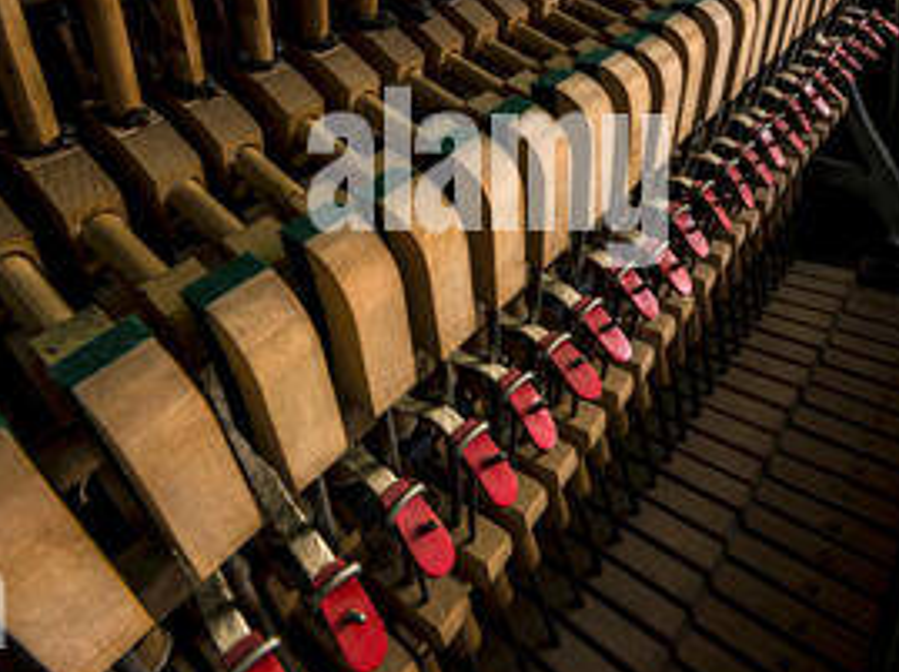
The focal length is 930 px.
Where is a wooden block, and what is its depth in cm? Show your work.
Position in the image: (158, 439)
Endpoints: (58, 332), (235, 549)
Size in pixels = √((235 - 58)² + (549 - 332)²) = 280 px
Physical size ≈ 3.1 cm
Depth = focal length × physical size / size in pixels = 930 × 3.1 / 280 = 10.3 cm
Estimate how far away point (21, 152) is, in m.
0.138
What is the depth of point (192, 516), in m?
0.106
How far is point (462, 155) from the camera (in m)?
0.144
